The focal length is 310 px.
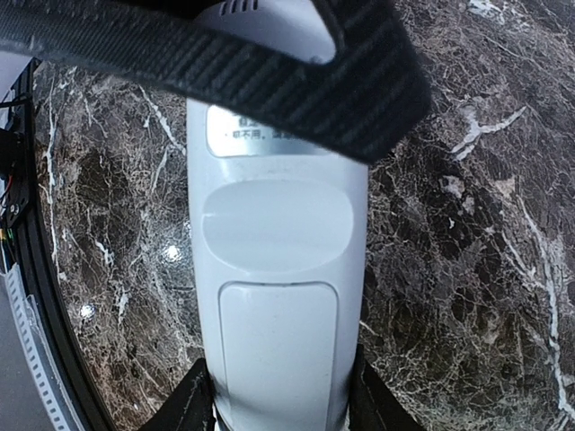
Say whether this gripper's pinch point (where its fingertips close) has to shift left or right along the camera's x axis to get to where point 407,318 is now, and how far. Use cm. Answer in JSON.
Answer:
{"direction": "right", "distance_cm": 7.3}

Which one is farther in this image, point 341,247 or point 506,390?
point 506,390

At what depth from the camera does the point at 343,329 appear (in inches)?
2.86

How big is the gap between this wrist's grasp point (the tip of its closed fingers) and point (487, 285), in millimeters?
133

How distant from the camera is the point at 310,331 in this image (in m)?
0.070

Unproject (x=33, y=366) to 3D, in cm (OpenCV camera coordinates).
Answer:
(-28.8, 17.7, 25.1)

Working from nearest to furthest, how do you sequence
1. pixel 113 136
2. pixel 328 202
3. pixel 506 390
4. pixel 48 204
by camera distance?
pixel 328 202, pixel 506 390, pixel 113 136, pixel 48 204

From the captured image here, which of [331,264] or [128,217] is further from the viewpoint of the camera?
[128,217]

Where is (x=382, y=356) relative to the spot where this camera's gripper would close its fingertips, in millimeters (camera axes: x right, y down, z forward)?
(60, 30, 66)

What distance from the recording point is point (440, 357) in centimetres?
14.9

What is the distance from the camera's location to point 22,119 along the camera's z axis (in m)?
0.320

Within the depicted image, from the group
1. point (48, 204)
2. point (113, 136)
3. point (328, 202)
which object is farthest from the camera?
point (48, 204)

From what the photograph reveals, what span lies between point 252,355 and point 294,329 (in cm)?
1.3

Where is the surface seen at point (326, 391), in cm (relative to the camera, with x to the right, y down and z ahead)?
(1.3, 4.7, 7.3)

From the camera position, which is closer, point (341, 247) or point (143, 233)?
point (341, 247)

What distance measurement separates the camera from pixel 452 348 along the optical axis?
148 mm

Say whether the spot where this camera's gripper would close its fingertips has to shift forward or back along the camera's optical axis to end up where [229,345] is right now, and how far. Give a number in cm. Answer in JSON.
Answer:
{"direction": "back", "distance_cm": 2.2}

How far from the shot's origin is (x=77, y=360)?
231 millimetres

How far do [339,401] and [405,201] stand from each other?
0.413ft

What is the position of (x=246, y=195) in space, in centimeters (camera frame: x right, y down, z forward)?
(-0.7, -0.4, 6.5)

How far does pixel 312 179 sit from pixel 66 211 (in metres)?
0.297

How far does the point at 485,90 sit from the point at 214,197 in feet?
0.646

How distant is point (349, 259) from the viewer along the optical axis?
2.76 inches

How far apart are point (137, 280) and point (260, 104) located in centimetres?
22.0

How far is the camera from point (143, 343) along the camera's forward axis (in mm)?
210

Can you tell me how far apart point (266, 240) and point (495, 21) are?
249mm

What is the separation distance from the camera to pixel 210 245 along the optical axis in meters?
0.068
